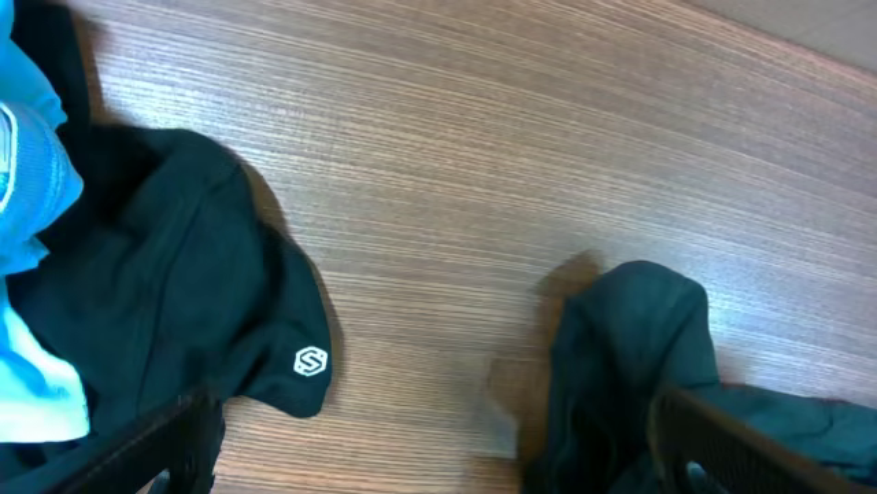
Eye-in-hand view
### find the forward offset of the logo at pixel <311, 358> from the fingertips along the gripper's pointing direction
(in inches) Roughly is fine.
roughly 5in

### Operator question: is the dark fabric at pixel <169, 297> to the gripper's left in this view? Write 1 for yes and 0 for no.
1

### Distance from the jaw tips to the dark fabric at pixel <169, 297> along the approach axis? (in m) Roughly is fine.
roughly 0.12m

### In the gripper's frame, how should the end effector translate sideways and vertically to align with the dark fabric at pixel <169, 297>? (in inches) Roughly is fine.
left by 5in, down by 2in

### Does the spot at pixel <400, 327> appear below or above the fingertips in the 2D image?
above

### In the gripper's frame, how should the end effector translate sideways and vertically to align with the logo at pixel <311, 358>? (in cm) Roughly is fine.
left by 7cm, down by 10cm

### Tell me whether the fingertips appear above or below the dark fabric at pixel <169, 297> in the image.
below

